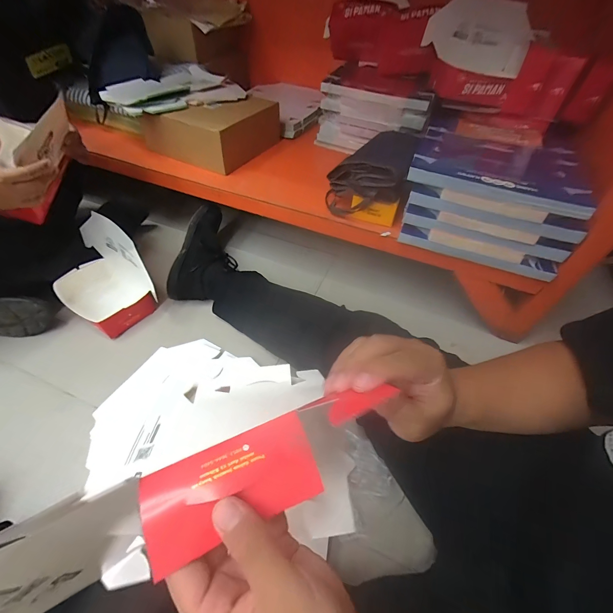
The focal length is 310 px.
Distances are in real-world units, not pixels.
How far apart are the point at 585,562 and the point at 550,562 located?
0.096 feet

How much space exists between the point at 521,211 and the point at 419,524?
20.39 inches

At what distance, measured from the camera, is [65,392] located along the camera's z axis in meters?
0.59

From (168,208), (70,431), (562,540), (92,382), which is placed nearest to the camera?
(562,540)

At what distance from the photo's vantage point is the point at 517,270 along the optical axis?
0.56 m

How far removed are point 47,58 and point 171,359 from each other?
33.23 inches

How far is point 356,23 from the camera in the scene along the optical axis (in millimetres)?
776

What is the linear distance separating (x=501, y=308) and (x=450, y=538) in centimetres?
47.2

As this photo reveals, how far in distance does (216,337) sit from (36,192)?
0.40 m

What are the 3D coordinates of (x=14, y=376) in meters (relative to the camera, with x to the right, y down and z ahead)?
(-0.588, 0.142, 0.618)

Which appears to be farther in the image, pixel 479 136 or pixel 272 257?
pixel 272 257

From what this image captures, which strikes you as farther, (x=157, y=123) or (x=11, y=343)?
(x=157, y=123)

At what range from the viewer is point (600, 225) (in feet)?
1.53

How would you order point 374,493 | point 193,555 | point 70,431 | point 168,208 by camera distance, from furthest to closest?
point 168,208, point 70,431, point 374,493, point 193,555

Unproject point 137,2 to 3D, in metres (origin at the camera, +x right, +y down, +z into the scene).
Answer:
(-0.475, -0.853, 0.863)

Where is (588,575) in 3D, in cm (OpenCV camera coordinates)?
(27.5, 26.3, 29.9)

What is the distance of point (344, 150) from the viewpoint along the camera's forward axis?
86.9 centimetres

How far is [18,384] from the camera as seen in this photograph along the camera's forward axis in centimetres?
61.0

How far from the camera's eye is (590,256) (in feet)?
1.65

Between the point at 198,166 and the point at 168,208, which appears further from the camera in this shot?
the point at 168,208

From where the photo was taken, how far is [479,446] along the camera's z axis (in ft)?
1.27

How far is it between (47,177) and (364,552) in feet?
2.54

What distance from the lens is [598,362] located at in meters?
0.32
